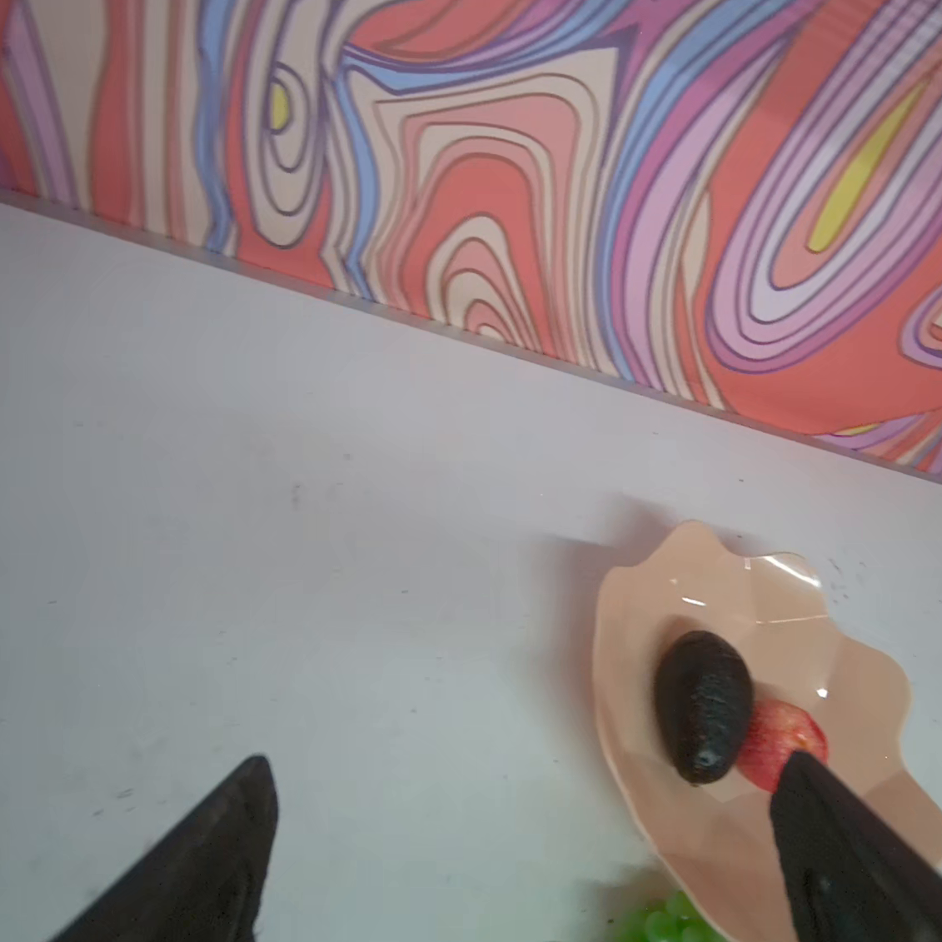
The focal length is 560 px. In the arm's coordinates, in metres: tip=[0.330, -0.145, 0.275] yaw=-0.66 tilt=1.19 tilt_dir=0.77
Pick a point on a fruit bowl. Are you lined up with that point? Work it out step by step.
Fruit bowl: at (696, 586)
Where the gripper would land if it went straight down: (336, 918)
Offset right in the picture ≈ 0.228 m
Offset up in the picture ≈ 0.194 m
Picture right, in the arm's axes = (cos(yaw), sin(yaw)) = (cos(-0.66), sin(-0.66)) = (0.790, -0.613)
Picture up, in the arm's axes = (-sin(yaw), cos(yaw)) = (0.613, 0.790)
Move = offset right × picture right + offset up × picture up = 0.228 × (0.790, -0.613) + 0.194 × (0.613, 0.790) = (0.299, 0.013) m
Goal = tip + move = (0.330, -0.145) + (0.299, 0.013) = (0.629, -0.132) m
Distance to move = √(0.299² + 0.013²) = 0.299 m
Lined up (within 0.02 m)? 0.299 ≥ 0.02, so no
